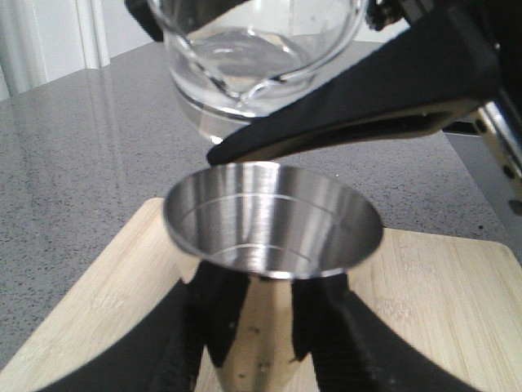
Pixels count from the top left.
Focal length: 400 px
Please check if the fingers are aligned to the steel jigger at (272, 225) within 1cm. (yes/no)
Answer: no
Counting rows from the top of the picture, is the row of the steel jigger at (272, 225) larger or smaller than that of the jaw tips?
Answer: smaller
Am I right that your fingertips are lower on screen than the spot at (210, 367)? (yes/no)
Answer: no
